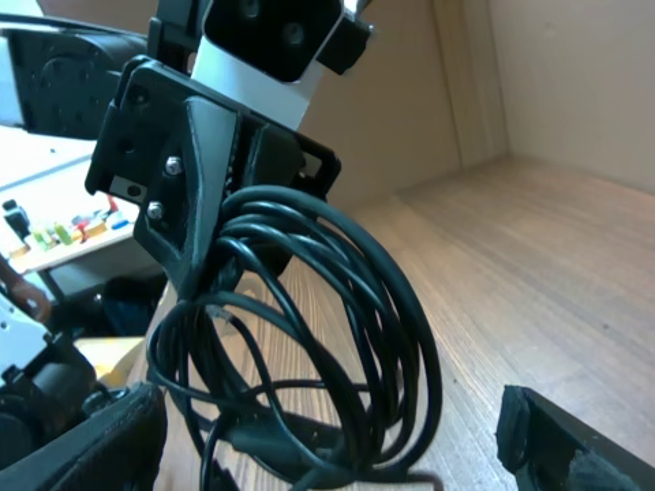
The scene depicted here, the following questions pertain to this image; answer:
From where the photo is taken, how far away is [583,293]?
1.560 ft

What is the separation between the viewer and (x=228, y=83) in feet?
0.585

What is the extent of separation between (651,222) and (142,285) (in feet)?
6.897

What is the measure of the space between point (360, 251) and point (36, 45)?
9.32 inches

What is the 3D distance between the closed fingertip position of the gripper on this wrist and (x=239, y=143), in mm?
113

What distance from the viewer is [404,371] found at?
0.112 metres

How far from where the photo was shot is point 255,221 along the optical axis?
13.2 centimetres

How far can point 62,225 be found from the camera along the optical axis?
6.919 ft

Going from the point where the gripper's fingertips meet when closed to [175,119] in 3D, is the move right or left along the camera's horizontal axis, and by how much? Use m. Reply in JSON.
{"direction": "left", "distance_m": 0.061}

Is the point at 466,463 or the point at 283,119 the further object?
the point at 466,463

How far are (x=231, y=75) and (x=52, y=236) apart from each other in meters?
2.302

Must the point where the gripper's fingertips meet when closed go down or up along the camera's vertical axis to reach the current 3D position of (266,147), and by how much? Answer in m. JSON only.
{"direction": "up", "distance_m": 0.072}

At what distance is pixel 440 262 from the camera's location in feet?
2.086

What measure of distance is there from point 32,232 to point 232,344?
2.049 metres

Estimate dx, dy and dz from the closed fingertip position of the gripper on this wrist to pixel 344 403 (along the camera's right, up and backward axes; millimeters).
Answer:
(2, -6, -20)

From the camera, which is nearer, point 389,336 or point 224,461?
point 389,336

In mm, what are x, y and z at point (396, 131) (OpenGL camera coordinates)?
(143, 235, -910)

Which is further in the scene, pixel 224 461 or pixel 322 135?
pixel 322 135

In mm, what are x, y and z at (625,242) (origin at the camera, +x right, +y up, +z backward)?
(367, 4, -531)

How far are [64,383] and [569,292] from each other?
0.518m

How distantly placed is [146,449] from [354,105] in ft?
2.847

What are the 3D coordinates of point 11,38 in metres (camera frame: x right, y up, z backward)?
(-0.172, 0.112, -0.243)

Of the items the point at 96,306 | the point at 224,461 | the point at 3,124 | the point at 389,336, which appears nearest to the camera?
the point at 389,336

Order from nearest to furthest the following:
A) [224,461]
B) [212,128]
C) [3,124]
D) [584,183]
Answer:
[212,128]
[3,124]
[224,461]
[584,183]

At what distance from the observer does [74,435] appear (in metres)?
0.069

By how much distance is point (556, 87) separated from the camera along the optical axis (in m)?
0.728

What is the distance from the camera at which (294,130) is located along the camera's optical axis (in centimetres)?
20.4
